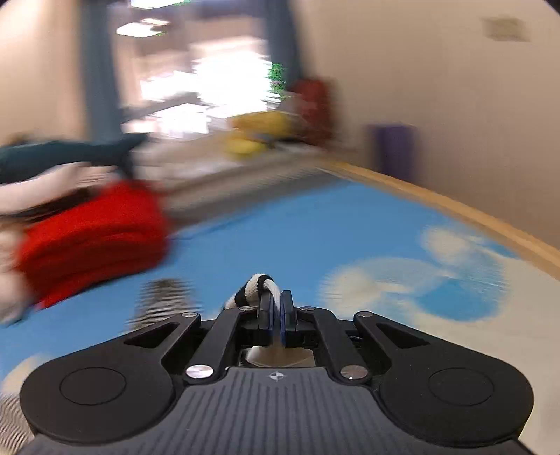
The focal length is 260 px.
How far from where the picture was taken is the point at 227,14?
154.8cm

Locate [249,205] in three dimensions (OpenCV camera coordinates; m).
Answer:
(-0.113, -0.118, 1.039)

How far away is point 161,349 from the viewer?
0.210ft

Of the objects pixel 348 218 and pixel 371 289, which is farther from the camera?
pixel 348 218

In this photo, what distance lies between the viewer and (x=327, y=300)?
0.494 metres

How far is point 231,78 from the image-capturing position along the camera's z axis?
70.94 inches

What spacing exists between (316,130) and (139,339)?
4.454ft

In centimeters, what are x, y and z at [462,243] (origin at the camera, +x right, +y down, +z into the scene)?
(47.0, 2.0, 53.8)

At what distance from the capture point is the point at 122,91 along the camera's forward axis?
1413mm

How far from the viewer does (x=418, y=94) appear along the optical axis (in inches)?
36.40

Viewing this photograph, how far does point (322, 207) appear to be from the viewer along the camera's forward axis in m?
0.897

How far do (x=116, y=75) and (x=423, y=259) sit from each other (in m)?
2.056

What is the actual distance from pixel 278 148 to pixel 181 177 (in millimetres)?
522

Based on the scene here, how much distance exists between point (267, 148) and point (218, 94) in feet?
3.084

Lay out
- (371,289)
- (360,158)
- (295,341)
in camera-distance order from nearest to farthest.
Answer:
(295,341) < (371,289) < (360,158)

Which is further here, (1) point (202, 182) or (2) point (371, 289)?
(1) point (202, 182)

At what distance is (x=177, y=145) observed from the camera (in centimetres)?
119.3

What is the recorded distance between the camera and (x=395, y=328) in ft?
0.258

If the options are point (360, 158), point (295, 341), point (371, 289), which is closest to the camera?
point (295, 341)

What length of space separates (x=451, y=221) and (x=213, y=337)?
30.21 inches

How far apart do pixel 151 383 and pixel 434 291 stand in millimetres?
524

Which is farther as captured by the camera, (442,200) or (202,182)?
(202,182)

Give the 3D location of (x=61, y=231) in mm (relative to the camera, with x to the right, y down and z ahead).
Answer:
(-644, -12, 579)
